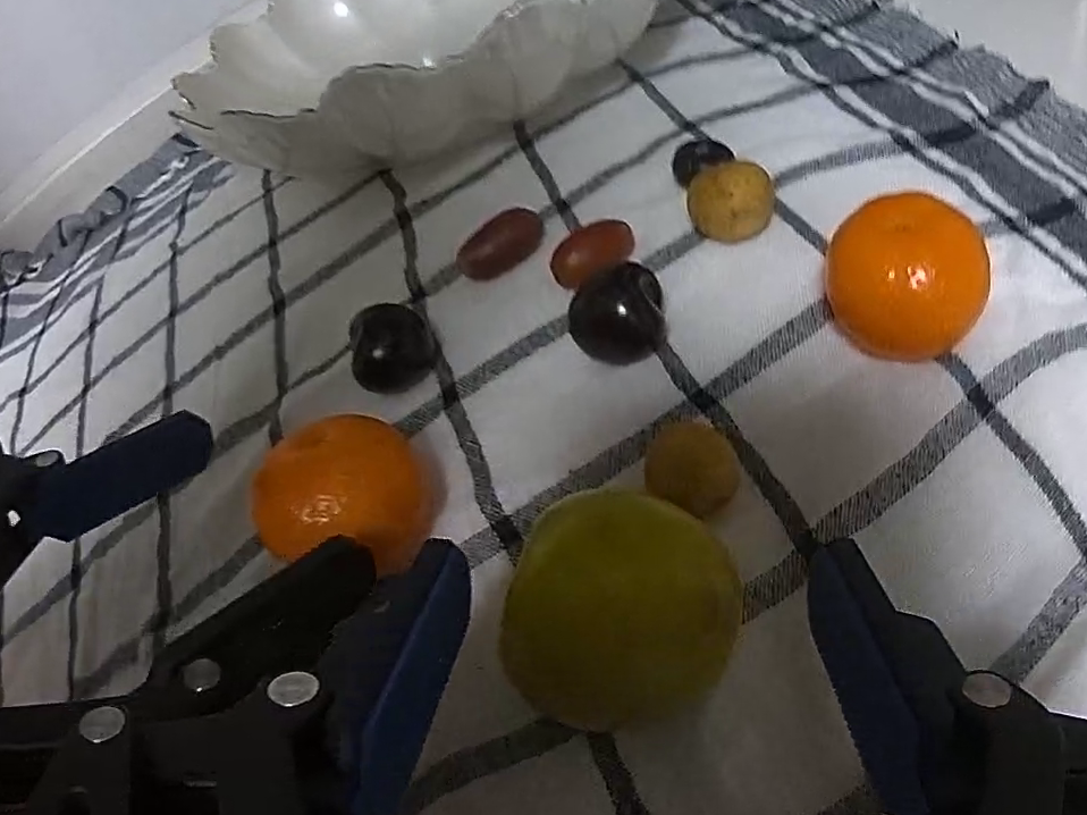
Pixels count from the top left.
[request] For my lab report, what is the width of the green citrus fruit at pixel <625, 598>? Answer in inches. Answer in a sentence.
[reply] The real width of the green citrus fruit at pixel <625, 598> is roughly 1.6in.
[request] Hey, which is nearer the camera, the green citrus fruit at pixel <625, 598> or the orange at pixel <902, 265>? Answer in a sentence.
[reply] Of the green citrus fruit at pixel <625, 598> and the orange at pixel <902, 265>, nearest the camera position is the green citrus fruit.
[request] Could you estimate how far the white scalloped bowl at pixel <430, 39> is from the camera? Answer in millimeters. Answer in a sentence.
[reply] In this image, the depth of the white scalloped bowl at pixel <430, 39> is roughly 379mm.
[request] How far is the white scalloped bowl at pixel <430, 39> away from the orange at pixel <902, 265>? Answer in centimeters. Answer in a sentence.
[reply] Between the white scalloped bowl at pixel <430, 39> and the orange at pixel <902, 265>, the distance is 33.6cm.
